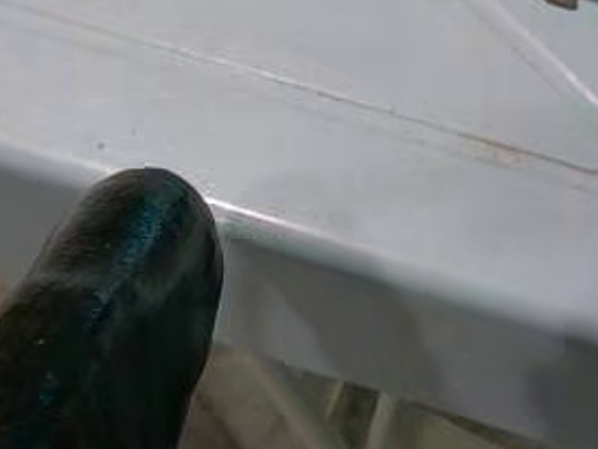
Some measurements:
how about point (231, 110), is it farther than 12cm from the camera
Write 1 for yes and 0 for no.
1
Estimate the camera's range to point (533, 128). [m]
0.156m or so.
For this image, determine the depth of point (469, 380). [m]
It's about 0.146m away.
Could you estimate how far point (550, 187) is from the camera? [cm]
Looks like 14.7cm.
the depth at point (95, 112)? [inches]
6.1in, roughly.
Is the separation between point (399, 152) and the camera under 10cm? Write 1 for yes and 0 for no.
0
